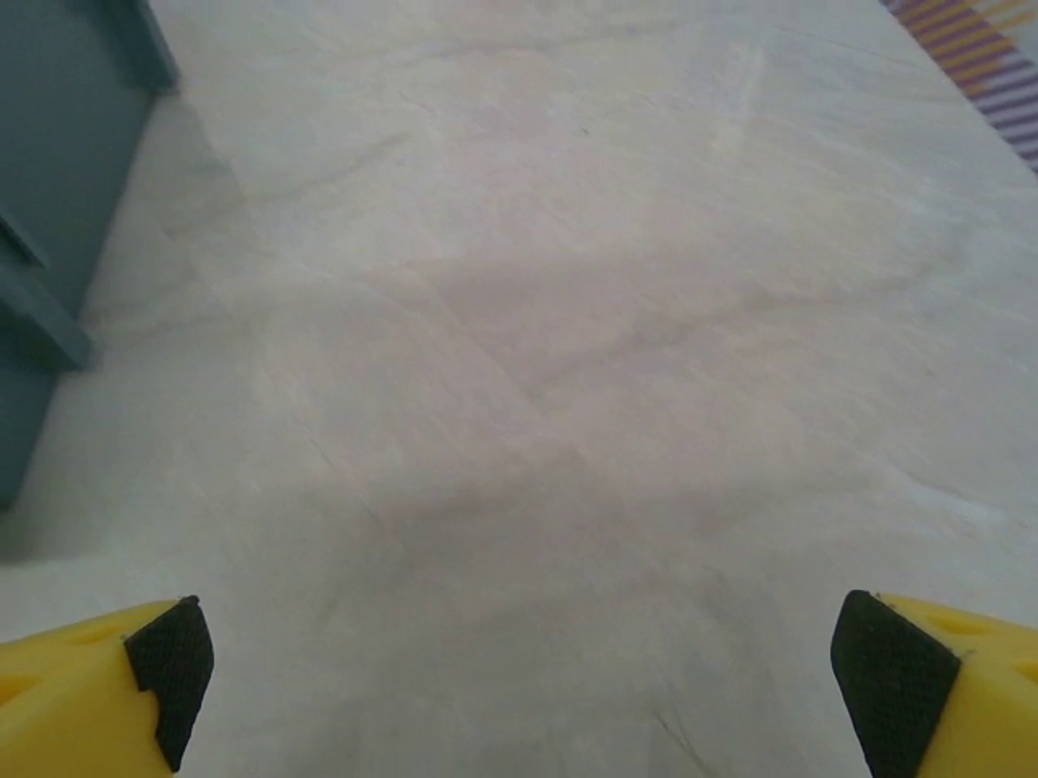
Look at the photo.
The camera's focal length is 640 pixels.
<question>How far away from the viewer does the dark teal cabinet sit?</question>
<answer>Approximately 19.7 centimeters</answer>
